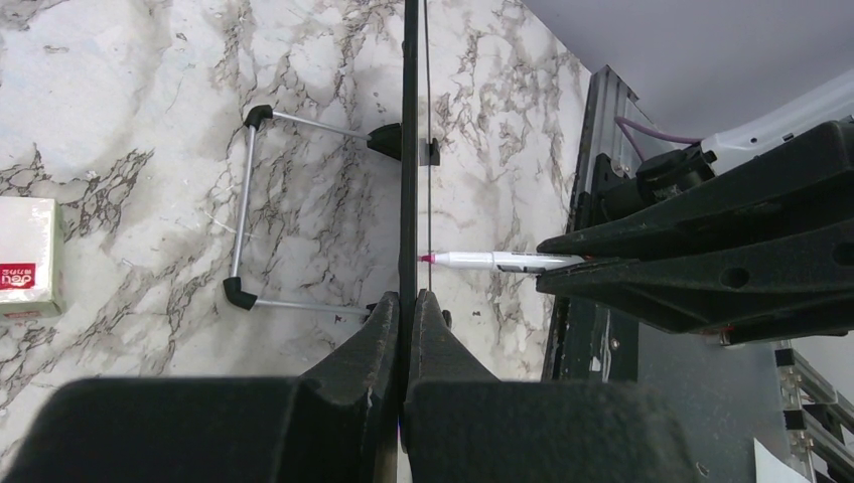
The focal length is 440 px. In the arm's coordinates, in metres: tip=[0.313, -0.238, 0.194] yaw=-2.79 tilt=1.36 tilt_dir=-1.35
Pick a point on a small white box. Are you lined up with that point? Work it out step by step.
Small white box: at (30, 220)
Where the gripper would land if lowered vertically: (271, 377)
Gap right in the image ≈ -0.136 m
Gap up in the image ≈ 0.058 m
Image right, in the arm's axes = (cos(yaw), sin(yaw)) = (cos(-2.79), sin(-2.79)) = (-0.939, -0.344)
Image up, in the arm's axes = (-sin(yaw), cos(yaw)) = (0.344, -0.939)
Move = gap right × image right + gap up × image up = -0.136 × (-0.939, -0.344) + 0.058 × (0.344, -0.939) = (0.148, -0.008) m
New position = tip + move = (0.313, -0.238) + (0.148, -0.008) = (0.461, -0.246) m
Distance to move = √(0.148² + (-0.008)²) = 0.148 m
Lined up (within 0.02 m)? 0.148 ≥ 0.02, so no
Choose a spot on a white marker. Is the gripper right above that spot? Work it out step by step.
White marker: at (514, 262)
Where the gripper would land if lowered vertically: (271, 377)
Gap right in the image ≈ 0.064 m
Gap up in the image ≈ 0.036 m
Image right, in the arm's axes = (cos(yaw), sin(yaw)) = (cos(-2.79), sin(-2.79)) = (-0.939, -0.344)
Image up, in the arm's axes = (-sin(yaw), cos(yaw)) = (0.344, -0.939)
Move = gap right × image right + gap up × image up = 0.064 × (-0.939, -0.344) + 0.036 × (0.344, -0.939) = (-0.048, -0.056) m
New position = tip + move = (0.313, -0.238) + (-0.048, -0.056) = (0.265, -0.294) m
Distance to move = √((-0.048)² + (-0.056)²) = 0.074 m
Lined up (within 0.02 m)? 0.074 ≥ 0.02, so no
